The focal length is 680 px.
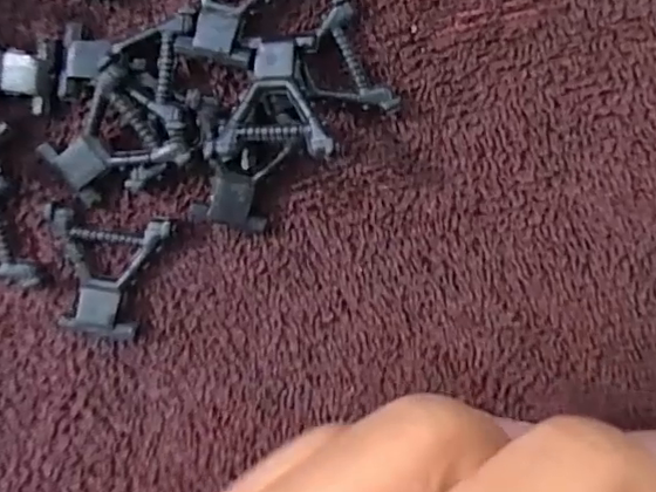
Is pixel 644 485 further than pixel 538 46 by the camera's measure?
No

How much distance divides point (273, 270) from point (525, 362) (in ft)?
0.153

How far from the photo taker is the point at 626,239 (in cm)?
11.3

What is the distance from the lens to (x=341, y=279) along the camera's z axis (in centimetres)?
11.7

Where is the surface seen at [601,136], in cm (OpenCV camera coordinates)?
(4.7, -1.9, 11.1)

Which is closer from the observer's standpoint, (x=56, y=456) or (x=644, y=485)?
(x=644, y=485)

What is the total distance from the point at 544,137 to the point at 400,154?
0.081 ft

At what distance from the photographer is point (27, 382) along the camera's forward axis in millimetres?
122

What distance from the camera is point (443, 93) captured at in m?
0.111

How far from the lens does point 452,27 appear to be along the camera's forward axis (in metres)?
0.110

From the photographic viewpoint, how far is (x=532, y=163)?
0.368 feet

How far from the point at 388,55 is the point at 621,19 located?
4.0 centimetres

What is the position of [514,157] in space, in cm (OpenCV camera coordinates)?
(3.2, -1.5, 11.2)

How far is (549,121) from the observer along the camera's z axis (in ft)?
0.364

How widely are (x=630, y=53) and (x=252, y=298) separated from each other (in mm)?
76

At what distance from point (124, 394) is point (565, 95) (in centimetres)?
9.0

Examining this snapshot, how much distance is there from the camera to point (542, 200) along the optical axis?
0.113 meters

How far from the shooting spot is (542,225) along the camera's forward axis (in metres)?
0.114

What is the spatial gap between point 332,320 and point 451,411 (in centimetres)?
3.3

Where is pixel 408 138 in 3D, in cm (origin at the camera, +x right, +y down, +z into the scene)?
(1.4, -1.8, 11.3)

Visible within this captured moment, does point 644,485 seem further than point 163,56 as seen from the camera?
No
